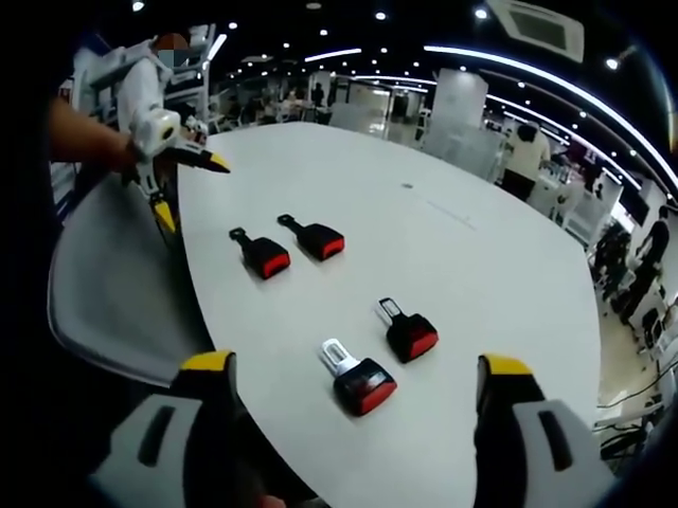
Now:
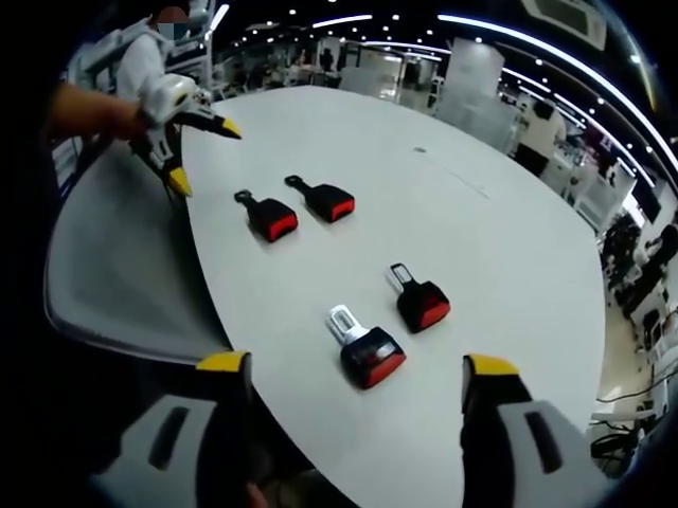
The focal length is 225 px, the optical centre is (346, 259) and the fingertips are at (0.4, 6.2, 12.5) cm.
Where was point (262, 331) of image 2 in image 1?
[258, 362]
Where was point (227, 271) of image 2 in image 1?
[223, 306]
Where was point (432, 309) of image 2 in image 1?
[421, 340]
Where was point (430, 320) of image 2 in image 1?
[419, 350]
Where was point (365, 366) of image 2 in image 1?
[358, 395]
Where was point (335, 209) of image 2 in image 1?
[326, 247]
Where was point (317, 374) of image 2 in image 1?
[311, 402]
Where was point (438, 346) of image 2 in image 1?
[428, 374]
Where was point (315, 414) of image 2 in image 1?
[310, 440]
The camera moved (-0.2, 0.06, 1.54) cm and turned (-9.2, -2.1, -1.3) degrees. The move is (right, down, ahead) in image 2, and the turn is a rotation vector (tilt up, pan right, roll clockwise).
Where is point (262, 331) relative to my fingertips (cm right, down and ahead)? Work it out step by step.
In image 1: (258, 362)
Lens distortion: too large to triangulate
Depth by eye ≈ 21.5 cm
Right of the camera ≈ -8.8 cm
Down from the camera ≈ 7.6 cm
Offset = (right, down, depth) − fingertips = (-8.8, 7.6, 21.5) − (0.4, 6.2, 12.5) = (-9.2, 1.4, 9.0) cm
If I closed now, would that point be between the fingertips? no
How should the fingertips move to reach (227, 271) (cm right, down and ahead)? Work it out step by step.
In image 1: (223, 306)
Lens distortion: too large to triangulate
Depth by eye ≈ 25.8 cm
Right of the camera ≈ -15.3 cm
Down from the camera ≈ 1.5 cm
Offset = (right, down, depth) − fingertips = (-15.3, 1.5, 25.8) − (0.4, 6.2, 12.5) = (-15.7, -4.7, 13.3) cm
If I closed now, would that point be between the fingertips? no
